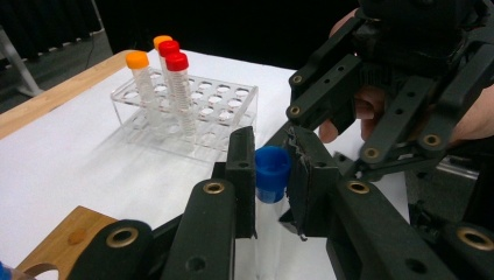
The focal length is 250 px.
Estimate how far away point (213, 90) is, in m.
0.30
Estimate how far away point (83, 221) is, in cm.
15.5
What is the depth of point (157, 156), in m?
0.32
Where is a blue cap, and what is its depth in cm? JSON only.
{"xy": [272, 168], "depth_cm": 9.1}
